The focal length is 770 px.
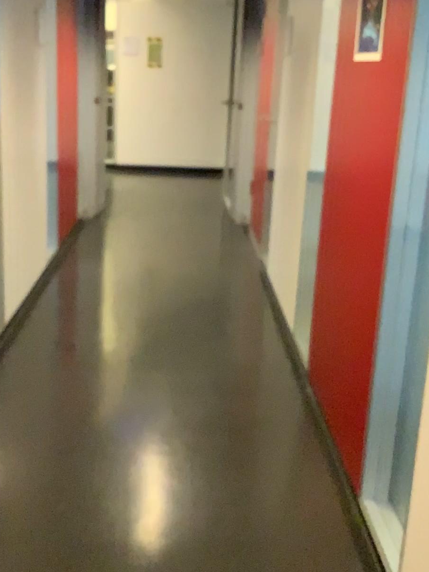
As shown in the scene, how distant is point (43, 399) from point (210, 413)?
2.37 feet

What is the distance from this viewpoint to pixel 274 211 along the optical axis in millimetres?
4804

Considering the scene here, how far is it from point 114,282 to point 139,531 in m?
2.67

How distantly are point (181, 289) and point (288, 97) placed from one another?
1.36 m

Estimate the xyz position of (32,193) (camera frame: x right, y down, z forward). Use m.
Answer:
(-1.06, -0.54, 4.40)

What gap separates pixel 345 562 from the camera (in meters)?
2.34

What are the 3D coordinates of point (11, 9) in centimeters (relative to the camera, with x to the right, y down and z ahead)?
(-98, -134, 361)

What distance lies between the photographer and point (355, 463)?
9.06 feet

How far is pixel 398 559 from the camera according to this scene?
2.08 metres

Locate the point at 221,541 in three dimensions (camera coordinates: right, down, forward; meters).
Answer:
(0.02, 0.79, 2.40)

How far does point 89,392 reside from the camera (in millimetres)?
3383

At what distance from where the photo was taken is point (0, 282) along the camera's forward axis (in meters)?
3.83

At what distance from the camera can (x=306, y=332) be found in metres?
3.95

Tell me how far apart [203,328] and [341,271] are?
55.4 inches

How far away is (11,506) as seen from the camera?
2.49m

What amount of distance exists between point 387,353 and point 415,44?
92 centimetres

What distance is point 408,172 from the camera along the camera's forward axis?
224 cm

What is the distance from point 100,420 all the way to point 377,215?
1382 millimetres
